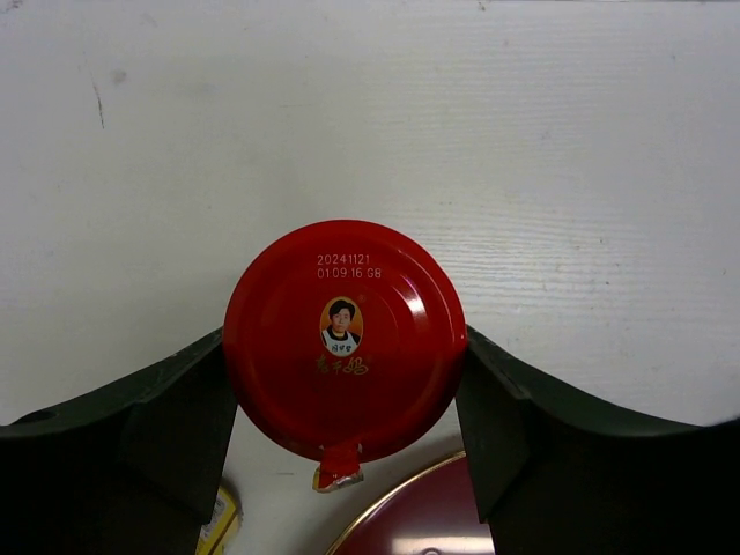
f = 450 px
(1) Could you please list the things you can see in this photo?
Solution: There is a red-lidded jar, part of a dark red round object with a gold rim, part of a yellow object, and two black gripper fingers over a white surface.
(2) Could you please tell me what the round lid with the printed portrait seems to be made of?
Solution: Painted metal
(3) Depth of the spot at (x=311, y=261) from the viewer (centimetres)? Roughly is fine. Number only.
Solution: 12
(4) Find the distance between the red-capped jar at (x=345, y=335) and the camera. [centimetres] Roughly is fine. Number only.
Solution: 12
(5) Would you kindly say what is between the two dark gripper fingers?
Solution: A jar with a red lid
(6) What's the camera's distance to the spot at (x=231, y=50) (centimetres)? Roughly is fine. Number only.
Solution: 26
